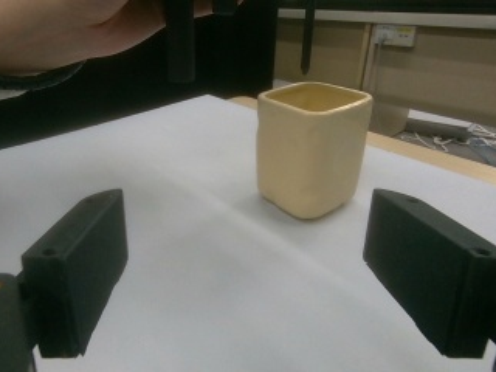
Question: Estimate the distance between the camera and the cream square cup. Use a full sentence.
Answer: The distance between the lens and the cream square cup is 26.8 cm.

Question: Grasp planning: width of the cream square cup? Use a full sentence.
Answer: A grasp on the cream square cup requires a jaw opening of about 9.7 cm.

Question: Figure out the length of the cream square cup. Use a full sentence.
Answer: The overall length of the cream square cup works out to 13.9 cm.

